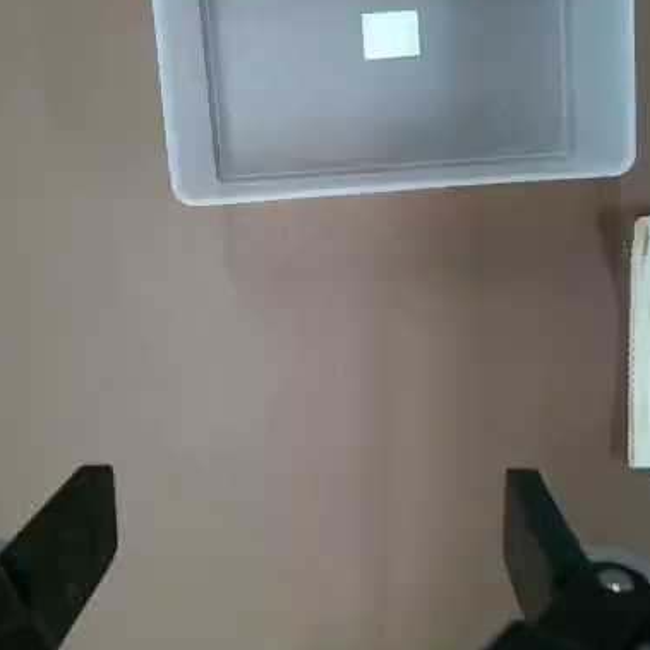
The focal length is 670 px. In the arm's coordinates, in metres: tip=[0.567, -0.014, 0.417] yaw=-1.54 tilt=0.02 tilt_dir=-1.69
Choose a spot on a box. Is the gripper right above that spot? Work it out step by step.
Box: at (184, 67)
Spot straight below the gripper: (339, 259)
Error right in the picture ≈ -0.112 m
Error up in the picture ≈ 0.151 m
Picture right, in the arm's axes = (cos(yaw), sin(yaw)) = (cos(-1.54), sin(-1.54)) = (0.031, -1.000)
Picture up, in the arm's axes = (-sin(yaw), cos(yaw)) = (1.000, 0.031)
Move = error right * picture right + error up * picture up = -0.112 * (0.031, -1.000) + 0.151 * (1.000, 0.031) = (0.148, 0.117) m
New position = tip + move = (0.567, -0.014) + (0.148, 0.117) = (0.715, 0.103) m
Distance to move = sqrt(0.148^2 + 0.117^2) = 0.189 m
Lined up (within 0.02 m)? 0.189 >= 0.02, so no
